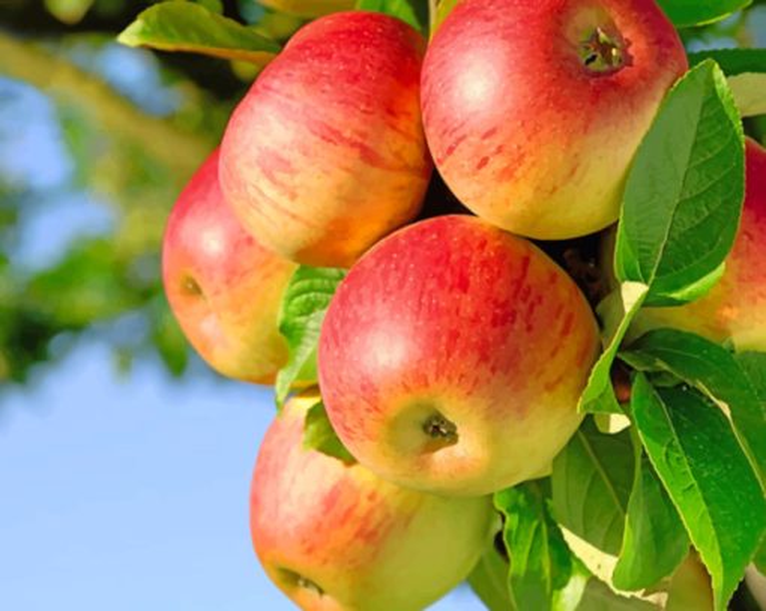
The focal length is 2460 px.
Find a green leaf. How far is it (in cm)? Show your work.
Pixel: (684, 191)
Edges: (660, 305), (711, 62)
Size in the image = √((711 - 660)² + (305 - 62)²) = 248 px
Real size ≈ 6.5 cm
Depth = focal length · real size / size in the image = 2460 · 6.5 / 248 = 64.5 cm
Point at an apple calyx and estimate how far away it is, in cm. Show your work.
Pixel: (604, 53)
Edges: (580, 47), (628, 59)
Size in the image = √((628 - 580)² + (59 - 47)²) = 49 px
Real size ≈ 1.3 cm
Depth = focal length · real size / size in the image = 2460 · 1.3 / 49 = 65.3 cm
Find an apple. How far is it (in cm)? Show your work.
Pixel: (457, 359)
Edges: (379, 473), (532, 245)
Size in the image = √((532 - 379)² + (473 - 245)²) = 275 px
Real size ≈ 7.3 cm
Depth = focal length · real size / size in the image = 2460 · 7.3 / 275 = 65.3 cm
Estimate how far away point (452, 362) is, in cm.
64.1
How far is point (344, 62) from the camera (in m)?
0.67
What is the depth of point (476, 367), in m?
0.64
